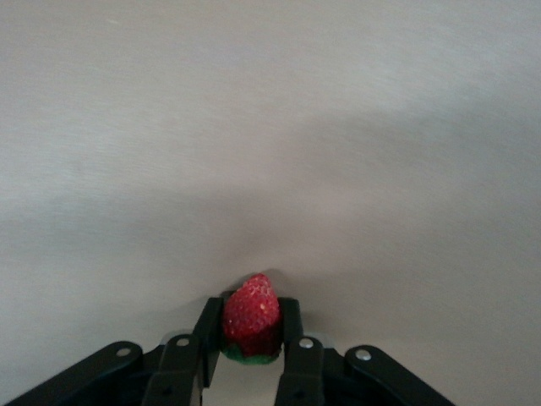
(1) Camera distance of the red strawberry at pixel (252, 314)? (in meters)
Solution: 0.136 m
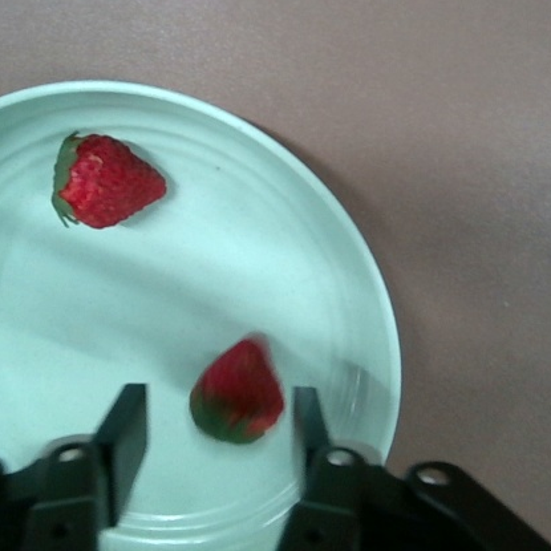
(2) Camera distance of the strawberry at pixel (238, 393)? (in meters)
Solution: 0.178 m
